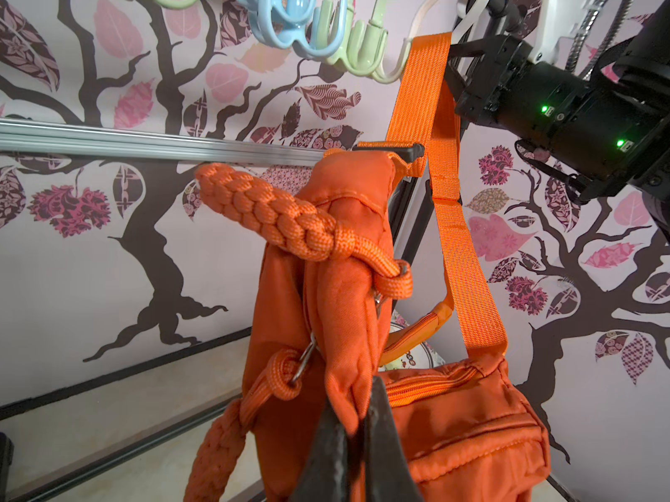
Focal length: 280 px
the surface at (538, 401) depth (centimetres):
65
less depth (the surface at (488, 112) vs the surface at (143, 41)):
surface at (488, 112)
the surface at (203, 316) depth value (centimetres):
67
